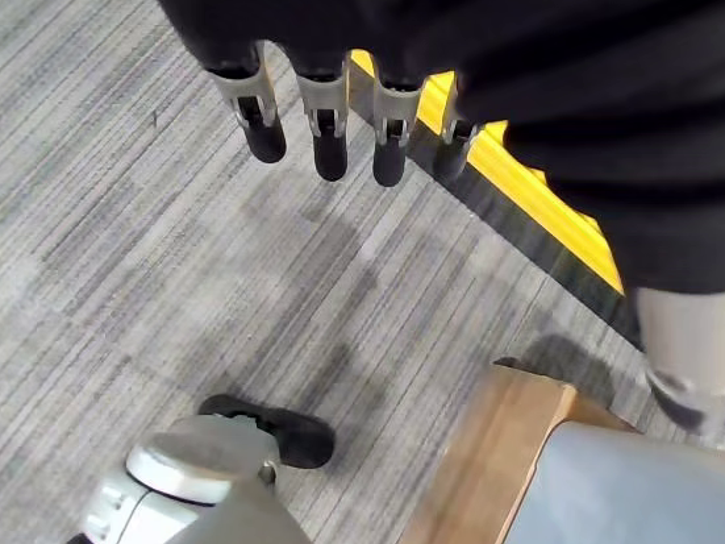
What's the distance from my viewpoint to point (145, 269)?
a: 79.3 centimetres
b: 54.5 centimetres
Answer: b: 54.5 centimetres
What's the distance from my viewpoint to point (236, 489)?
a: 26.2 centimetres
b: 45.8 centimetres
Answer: a: 26.2 centimetres
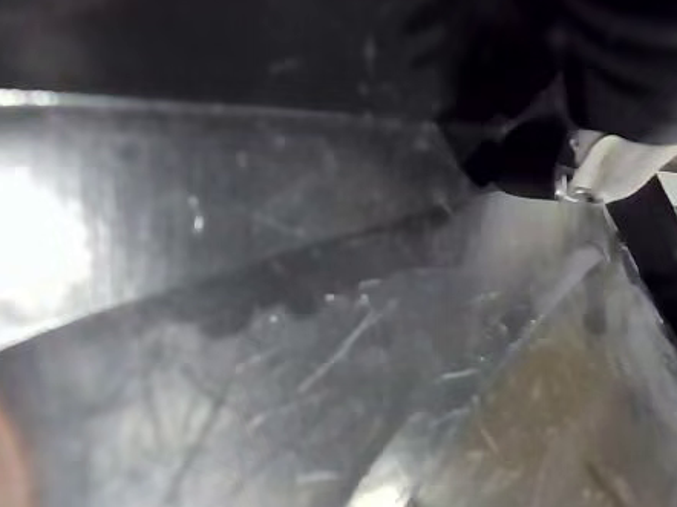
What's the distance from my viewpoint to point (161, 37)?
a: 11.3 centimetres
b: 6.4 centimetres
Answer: a: 11.3 centimetres
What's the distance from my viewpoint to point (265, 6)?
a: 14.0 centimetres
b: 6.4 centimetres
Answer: b: 6.4 centimetres
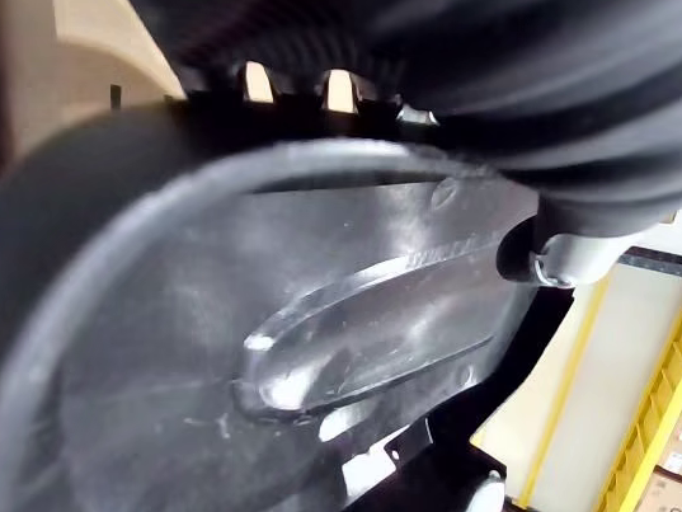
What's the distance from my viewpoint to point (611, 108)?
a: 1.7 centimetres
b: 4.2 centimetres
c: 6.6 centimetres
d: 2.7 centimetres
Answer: c: 6.6 centimetres
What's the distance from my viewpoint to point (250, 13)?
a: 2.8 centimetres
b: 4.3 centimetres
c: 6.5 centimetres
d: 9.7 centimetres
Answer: c: 6.5 centimetres
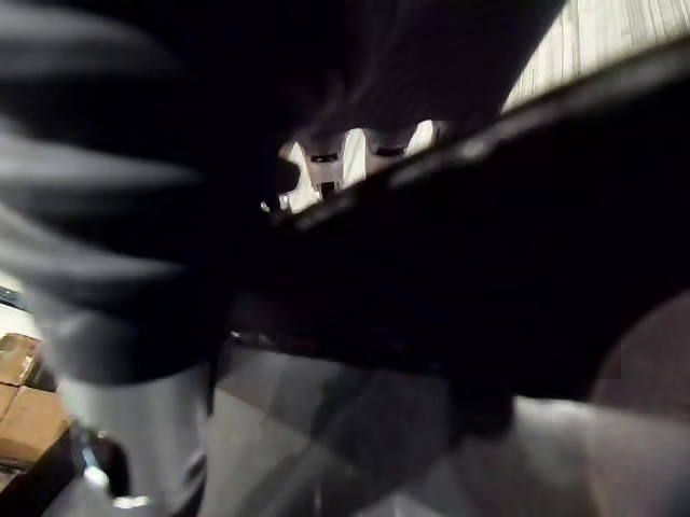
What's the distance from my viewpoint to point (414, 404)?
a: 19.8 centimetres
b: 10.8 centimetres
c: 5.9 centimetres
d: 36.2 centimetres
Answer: b: 10.8 centimetres
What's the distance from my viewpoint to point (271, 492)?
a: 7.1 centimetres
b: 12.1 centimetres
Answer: b: 12.1 centimetres
